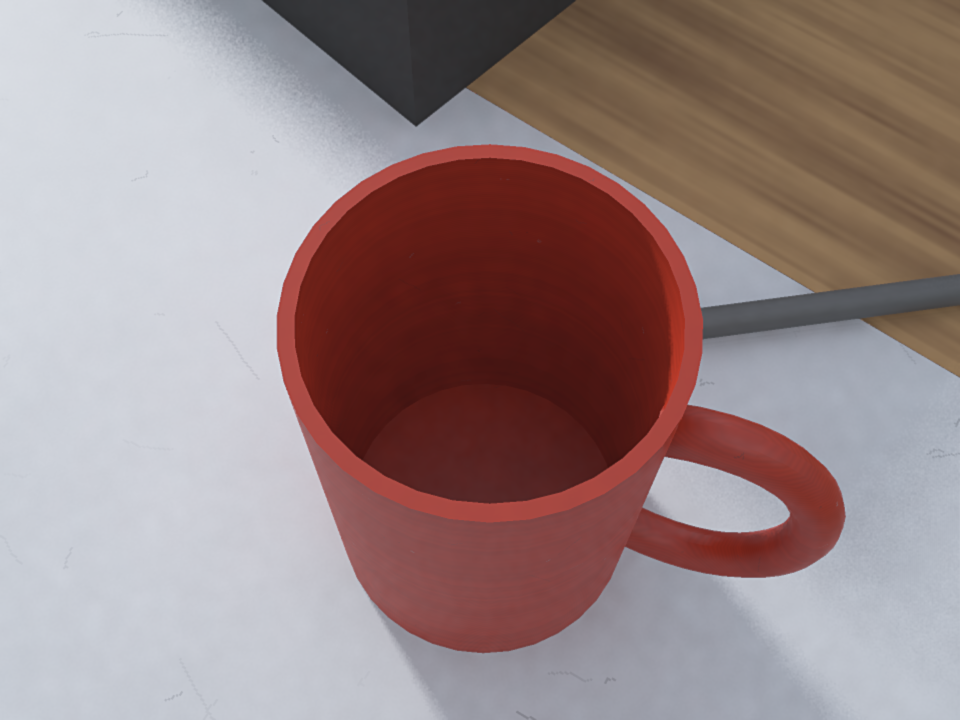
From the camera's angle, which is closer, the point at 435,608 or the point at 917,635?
the point at 435,608

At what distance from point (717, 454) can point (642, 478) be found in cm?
1.6

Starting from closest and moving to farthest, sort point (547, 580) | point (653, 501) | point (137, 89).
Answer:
point (547, 580) < point (653, 501) < point (137, 89)

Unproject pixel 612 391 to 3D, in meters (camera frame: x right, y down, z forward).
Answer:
(0.030, 0.007, 0.247)

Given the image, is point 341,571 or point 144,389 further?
point 144,389

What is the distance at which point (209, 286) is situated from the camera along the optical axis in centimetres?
30.1

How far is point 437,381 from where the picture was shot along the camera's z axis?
0.278 m

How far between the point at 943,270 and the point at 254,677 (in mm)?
213

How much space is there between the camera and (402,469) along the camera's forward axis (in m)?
0.274

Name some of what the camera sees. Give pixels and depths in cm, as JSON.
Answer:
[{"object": "mug", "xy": [515, 393], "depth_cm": 28.3}]

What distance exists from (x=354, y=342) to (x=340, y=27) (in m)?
0.130

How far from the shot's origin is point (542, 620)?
0.237 metres

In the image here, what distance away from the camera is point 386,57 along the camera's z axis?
0.309 meters

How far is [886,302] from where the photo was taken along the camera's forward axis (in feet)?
0.955

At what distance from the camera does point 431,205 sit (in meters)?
0.207

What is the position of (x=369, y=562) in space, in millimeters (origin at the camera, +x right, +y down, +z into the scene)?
(-22, 41, 220)

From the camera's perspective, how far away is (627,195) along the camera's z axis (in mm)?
193

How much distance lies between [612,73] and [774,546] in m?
0.171
